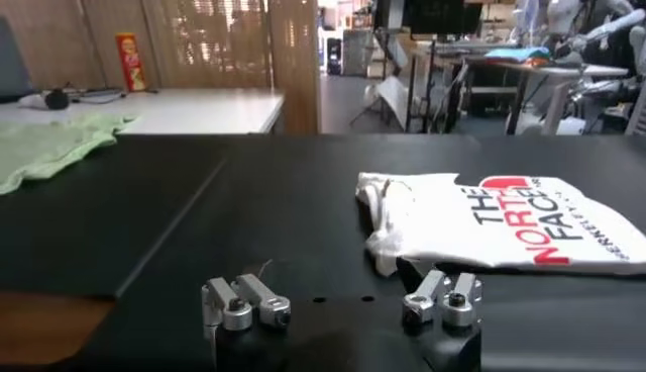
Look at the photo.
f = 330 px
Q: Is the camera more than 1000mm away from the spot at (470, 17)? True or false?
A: True
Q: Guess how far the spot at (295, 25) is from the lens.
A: 1158mm
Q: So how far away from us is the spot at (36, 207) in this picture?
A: 489mm
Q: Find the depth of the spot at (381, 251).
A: 365mm
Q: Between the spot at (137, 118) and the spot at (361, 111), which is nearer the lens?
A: The spot at (137, 118)
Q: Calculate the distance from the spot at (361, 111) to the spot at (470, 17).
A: 1574mm
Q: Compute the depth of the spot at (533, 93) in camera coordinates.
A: 3211mm
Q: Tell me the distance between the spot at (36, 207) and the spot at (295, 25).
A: 954mm
